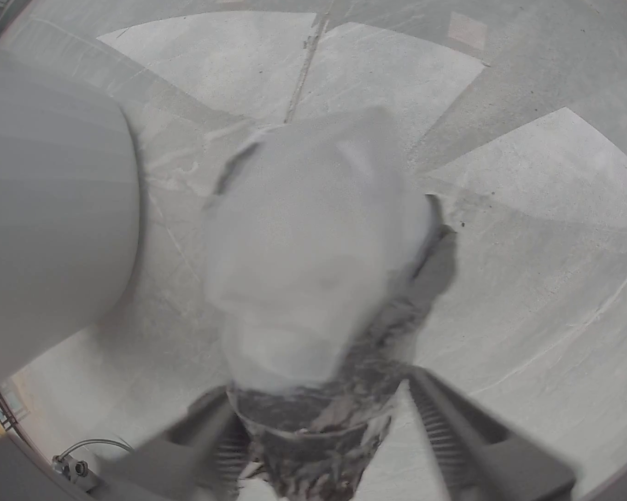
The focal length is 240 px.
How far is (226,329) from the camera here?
0.435 feet

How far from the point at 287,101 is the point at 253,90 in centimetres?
2.1

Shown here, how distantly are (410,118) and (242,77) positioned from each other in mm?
92

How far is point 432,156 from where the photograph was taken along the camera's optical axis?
0.103 m

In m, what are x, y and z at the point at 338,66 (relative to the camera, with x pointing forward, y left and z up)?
(0.104, -0.012, 0.095)

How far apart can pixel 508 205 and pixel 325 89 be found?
111 mm

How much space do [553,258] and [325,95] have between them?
0.151 metres

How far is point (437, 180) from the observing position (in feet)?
0.339

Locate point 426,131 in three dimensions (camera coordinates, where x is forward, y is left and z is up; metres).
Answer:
(0.101, -0.054, 0.058)

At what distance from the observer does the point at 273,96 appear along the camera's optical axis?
0.111 meters

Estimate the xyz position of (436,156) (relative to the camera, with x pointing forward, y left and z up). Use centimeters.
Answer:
(10.2, -5.9, 4.5)

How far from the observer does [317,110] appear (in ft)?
0.355

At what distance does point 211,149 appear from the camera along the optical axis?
119 millimetres

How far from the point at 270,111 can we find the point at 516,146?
0.130 metres

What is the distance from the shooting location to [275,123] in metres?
0.112

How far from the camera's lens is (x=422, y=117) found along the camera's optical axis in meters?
0.101

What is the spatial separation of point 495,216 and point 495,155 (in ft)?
0.104

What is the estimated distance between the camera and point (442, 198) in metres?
0.104
